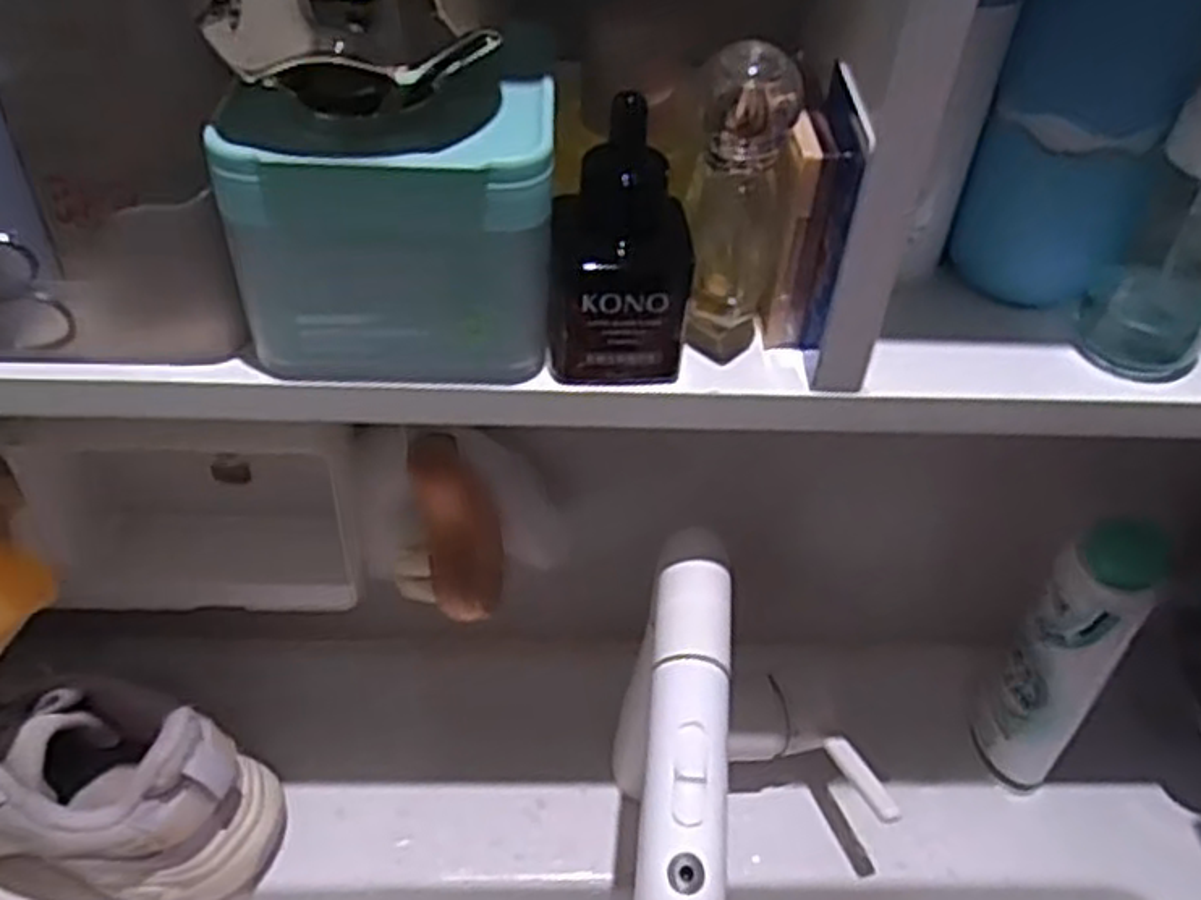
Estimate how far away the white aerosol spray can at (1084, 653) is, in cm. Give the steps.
Edge pixels: (1150, 521), (994, 772)
Real size ≈ 14.5 cm
Size in the image = √((1150 − 994)² + (772 − 521)²) = 296 px
Focal length ≈ 1050 px
Depth = focal length × real size ÷ size in the image = 1050 × 14.5 ÷ 296 = 51.4 cm
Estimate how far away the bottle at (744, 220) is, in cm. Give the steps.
Edge pixels: (758, 39), (717, 363)
Real size ≈ 9.8 cm
Size in the image = √((758 − 717)² + (363 − 39)²) = 327 px
Depth = focal length × real size ÷ size in the image = 1050 × 9.8 ÷ 327 = 31.5 cm
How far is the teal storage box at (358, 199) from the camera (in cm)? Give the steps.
Edge pixels: (206, 169), (553, 169)
Real size ≈ 10.3 cm
Size in the image = 553 − 206 = 347 px
Depth = focal length × real size ÷ size in the image = 1050 × 10.3 ÷ 347 = 31.2 cm
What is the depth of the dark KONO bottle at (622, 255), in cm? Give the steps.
Edge pixels: (622, 91), (620, 384)
Real size ≈ 8.8 cm
Size in the image = √((622 − 620)² + (384 − 91)²) = 293 px
Depth = focal length × real size ÷ size in the image = 1050 × 8.8 ÷ 293 = 31.5 cm
